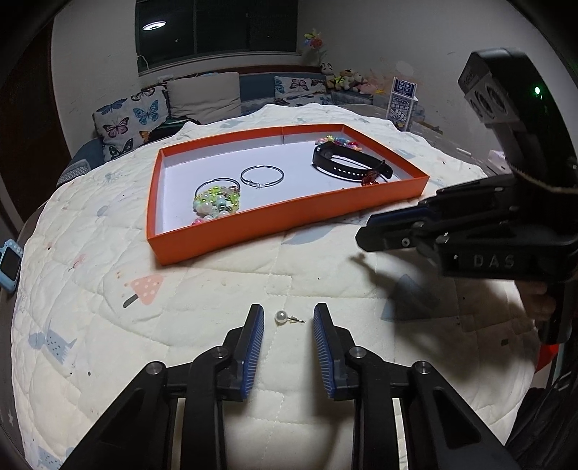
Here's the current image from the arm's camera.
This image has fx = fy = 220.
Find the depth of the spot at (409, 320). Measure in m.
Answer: ~0.13 meters
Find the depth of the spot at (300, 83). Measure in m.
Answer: ~1.74 meters
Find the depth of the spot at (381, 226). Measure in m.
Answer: ~0.13 meters
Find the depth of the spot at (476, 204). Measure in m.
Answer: ~0.12 meters
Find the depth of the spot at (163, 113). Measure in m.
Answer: ~1.27 meters
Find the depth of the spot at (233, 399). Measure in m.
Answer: ~0.06 meters
